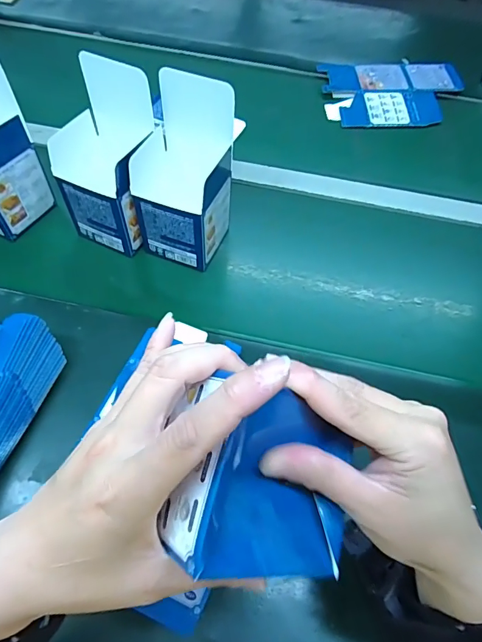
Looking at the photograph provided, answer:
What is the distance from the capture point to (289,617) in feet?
1.087

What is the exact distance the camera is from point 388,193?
0.571 meters

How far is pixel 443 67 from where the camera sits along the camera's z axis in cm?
69.2

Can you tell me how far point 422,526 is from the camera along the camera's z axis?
189mm

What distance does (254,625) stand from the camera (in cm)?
32.6

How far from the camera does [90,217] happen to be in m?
0.471

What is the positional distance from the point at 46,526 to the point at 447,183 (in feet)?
2.062

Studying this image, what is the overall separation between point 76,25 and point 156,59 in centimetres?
17.7

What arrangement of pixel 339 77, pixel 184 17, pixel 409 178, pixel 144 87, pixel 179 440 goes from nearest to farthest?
pixel 179 440
pixel 144 87
pixel 409 178
pixel 339 77
pixel 184 17

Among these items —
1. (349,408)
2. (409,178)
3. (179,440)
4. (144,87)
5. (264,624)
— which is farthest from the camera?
(409,178)

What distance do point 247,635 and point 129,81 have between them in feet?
1.631

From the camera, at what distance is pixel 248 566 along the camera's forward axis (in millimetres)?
173

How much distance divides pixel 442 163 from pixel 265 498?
0.600 m

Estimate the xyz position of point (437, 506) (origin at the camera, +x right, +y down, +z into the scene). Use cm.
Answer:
(9.1, 8.5, 18.9)

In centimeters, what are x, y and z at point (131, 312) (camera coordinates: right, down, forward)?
(-12.9, -1.0, 48.3)

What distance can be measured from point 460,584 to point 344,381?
0.112m

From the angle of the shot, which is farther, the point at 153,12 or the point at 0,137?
the point at 153,12

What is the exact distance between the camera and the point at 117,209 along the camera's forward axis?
44.1 cm

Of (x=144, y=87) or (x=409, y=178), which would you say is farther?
(x=409, y=178)

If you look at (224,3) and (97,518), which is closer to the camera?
(97,518)

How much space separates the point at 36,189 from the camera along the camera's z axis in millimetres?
498

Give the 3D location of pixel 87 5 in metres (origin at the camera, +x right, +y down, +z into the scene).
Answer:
(-0.294, -0.606, 0.785)

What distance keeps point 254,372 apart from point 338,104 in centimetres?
64.4
